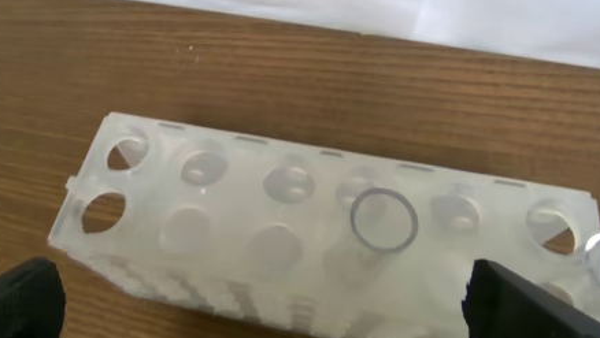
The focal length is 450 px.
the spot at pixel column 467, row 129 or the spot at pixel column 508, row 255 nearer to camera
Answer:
Between the spot at pixel column 467, row 129 and the spot at pixel column 508, row 255, the one more in the foreground is the spot at pixel column 508, row 255.
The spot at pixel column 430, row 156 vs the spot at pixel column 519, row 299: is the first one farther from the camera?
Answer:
Yes
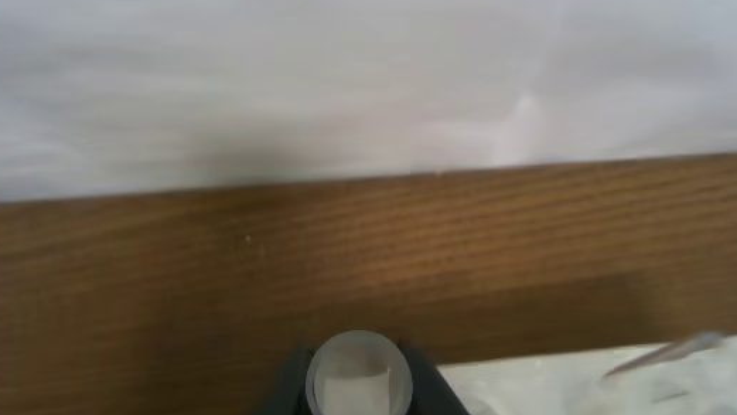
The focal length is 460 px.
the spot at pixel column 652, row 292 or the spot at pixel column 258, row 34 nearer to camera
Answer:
Between the spot at pixel column 652, row 292 and the spot at pixel column 258, row 34, the one more in the foreground is the spot at pixel column 258, row 34.
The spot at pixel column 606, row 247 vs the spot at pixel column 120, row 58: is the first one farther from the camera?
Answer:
Yes
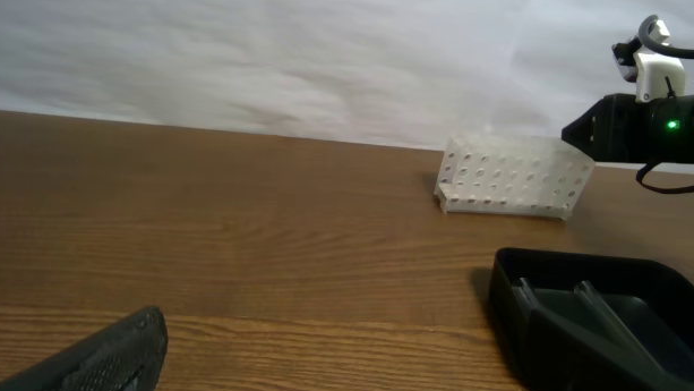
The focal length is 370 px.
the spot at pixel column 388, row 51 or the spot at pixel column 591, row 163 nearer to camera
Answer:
Between the spot at pixel column 388, row 51 and the spot at pixel column 591, row 163, the one more in the foreground is the spot at pixel column 591, row 163.
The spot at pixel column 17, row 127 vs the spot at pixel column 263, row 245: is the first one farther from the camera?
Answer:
Yes
